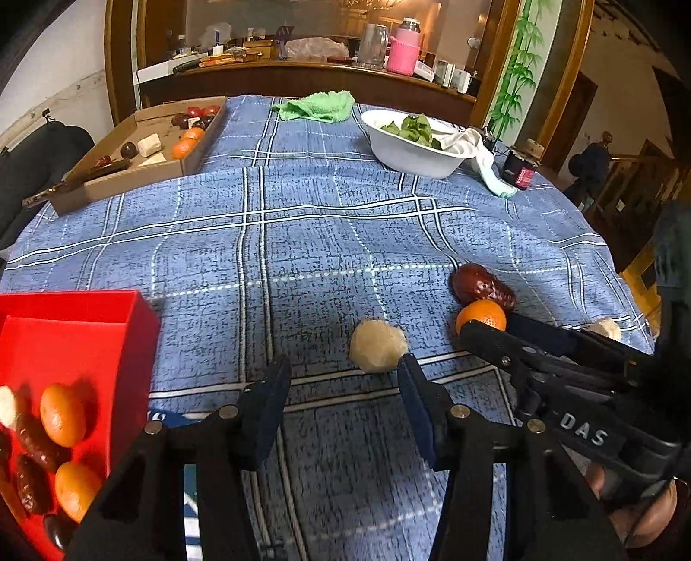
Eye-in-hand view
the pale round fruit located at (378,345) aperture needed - 1.3 in
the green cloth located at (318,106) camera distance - 14.8 in
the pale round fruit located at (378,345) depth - 5.3 in
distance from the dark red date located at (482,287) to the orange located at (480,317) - 1.1 in
